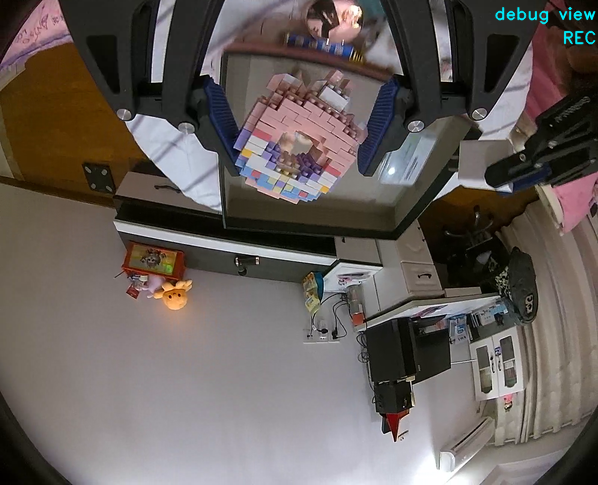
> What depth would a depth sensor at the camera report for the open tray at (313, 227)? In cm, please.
33.8 cm
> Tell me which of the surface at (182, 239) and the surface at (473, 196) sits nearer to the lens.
the surface at (182, 239)
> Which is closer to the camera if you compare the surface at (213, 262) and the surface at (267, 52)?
the surface at (267, 52)
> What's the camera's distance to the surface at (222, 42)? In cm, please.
15.5 cm
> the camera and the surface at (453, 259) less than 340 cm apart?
yes
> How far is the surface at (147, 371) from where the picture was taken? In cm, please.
81.5 cm
